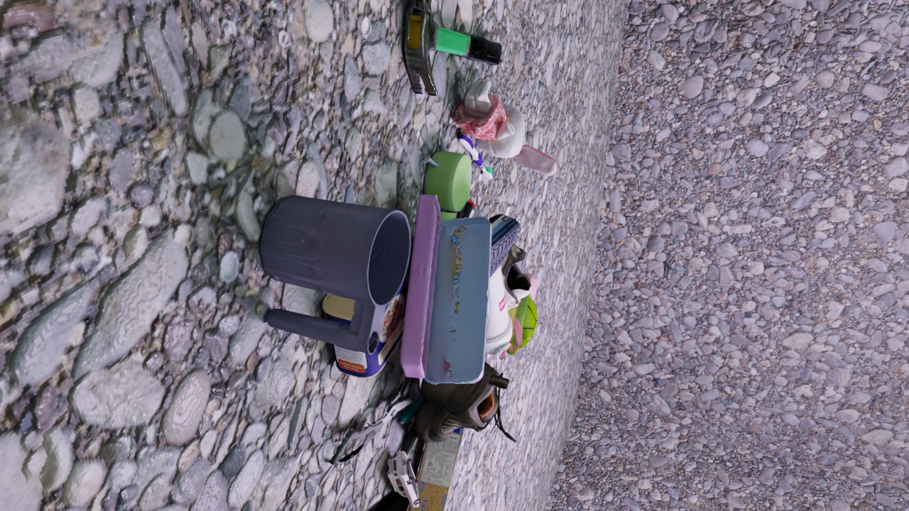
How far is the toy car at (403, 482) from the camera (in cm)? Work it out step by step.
Opposite edges: (400, 450), (413, 507)
True size ≈ 8.5 cm
Size in pixels = √((413 - 400)² + (507 - 450)²) = 58 px
Focal length ≈ 650 px
Distance = focal length · true size / size in pixels = 650 · 8.5 / 58 = 95.3 cm
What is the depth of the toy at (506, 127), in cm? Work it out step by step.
Opposite edges: (469, 88), (552, 175)
True size ≈ 18.0 cm
Size in pixels = √((552 - 469)² + (175 - 88)²) = 120 px
Distance = focal length · true size / size in pixels = 650 · 18.0 / 120 = 97.5 cm
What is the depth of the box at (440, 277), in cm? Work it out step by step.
Opposite edges: (437, 198), (426, 382)
True size ≈ 21.4 cm
Size in pixels = √((437 - 426)² + (382 - 198)²) = 184 px
Distance = focal length · true size / size in pixels = 650 · 21.4 / 184 = 75.6 cm
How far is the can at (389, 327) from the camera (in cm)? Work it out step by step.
Opposite edges: (404, 286), (340, 370)
True size ≈ 11.6 cm
Size in pixels = √((404 - 340)² + (370 - 286)²) = 106 px
Distance = focal length · true size / size in pixels = 650 · 11.6 / 106 = 71.1 cm
